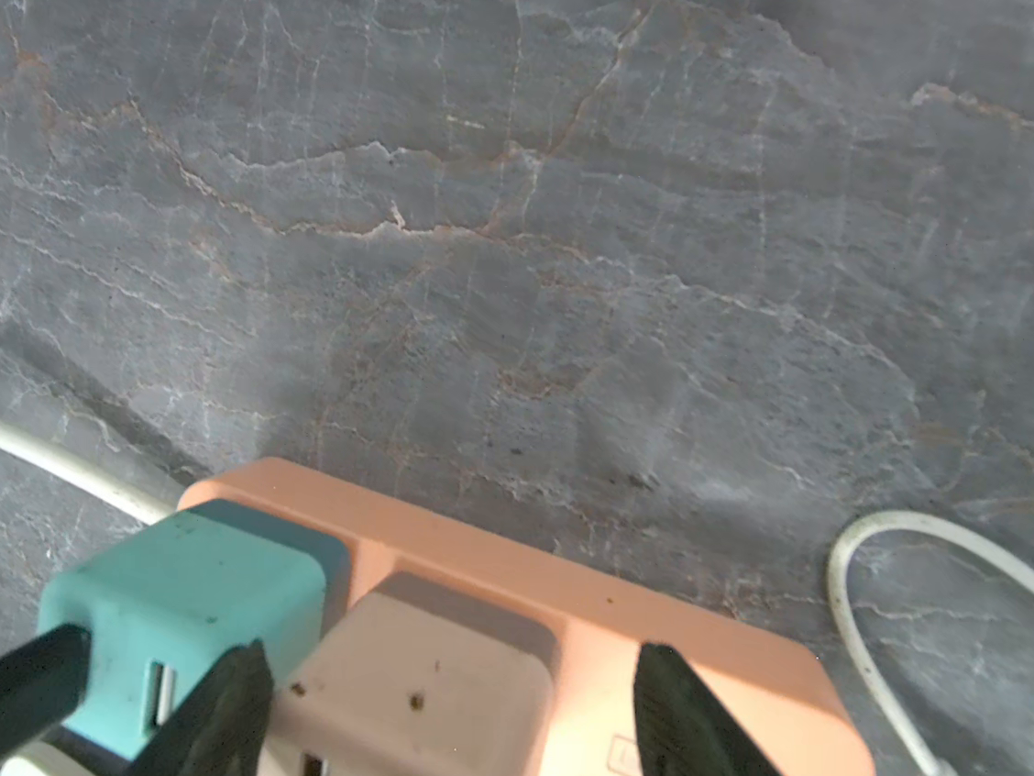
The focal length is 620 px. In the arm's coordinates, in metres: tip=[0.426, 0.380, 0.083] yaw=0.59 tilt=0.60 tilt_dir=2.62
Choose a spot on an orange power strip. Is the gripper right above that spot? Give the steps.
Orange power strip: pixel (602, 615)
Where the gripper would land: (493, 619)
Error right in the image ≈ 0.020 m
Error up in the image ≈ -0.001 m
Image right, in the arm's axes = (cos(yaw), sin(yaw)) = (cos(0.59), sin(0.59)) = (0.831, 0.556)
Image up, in the arm's axes = (-sin(yaw), cos(yaw)) = (-0.556, 0.831)
Move = error right × image right + error up × image up = 0.020 × (0.831, 0.556) + (-0.001) × (-0.556, 0.831) = (0.017, 0.010) m
Goal = tip + move = (0.426, 0.380) + (0.017, 0.010) = (0.443, 0.390) m
Distance to move = √(0.017² + 0.010²) = 0.01972 m
Lined up (within 0.02 m)? 0.01972 < 0.02, so yes
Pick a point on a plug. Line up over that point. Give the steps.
Plug: pixel (407, 722)
Where the gripper would land: (493, 619)
Error right in the image ≈ -0.006 m
Error up in the image ≈ -0.004 m
Image right, in the arm's axes = (cos(yaw), sin(yaw)) = (cos(0.59), sin(0.59)) = (0.831, 0.556)
Image up, in the arm's axes = (-sin(yaw), cos(yaw)) = (-0.556, 0.831)
Move = error right × image right + error up × image up = -0.006 × (0.831, 0.556) + (-0.004) × (-0.556, 0.831) = (-0.003, -0.007) m
Goal = tip + move = (0.426, 0.380) + (-0.003, -0.007) = (0.423, 0.373) m
Distance to move = √((-0.003)² + (-0.007)²) = 0.008 m
Lined up before the move (within 0.02 m)? 0.008 < 0.02, so yes
